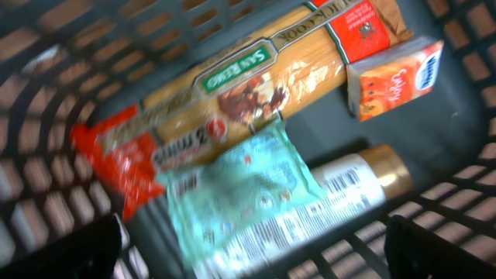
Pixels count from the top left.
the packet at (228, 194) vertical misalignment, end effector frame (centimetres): down 6
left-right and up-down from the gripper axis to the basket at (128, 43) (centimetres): left 9 and up 6
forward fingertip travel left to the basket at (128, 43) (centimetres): 12
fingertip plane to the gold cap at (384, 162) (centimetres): 11
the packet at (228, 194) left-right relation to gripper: left
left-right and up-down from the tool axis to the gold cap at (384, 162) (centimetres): right 12 and down 4
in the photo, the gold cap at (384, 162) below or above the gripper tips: above
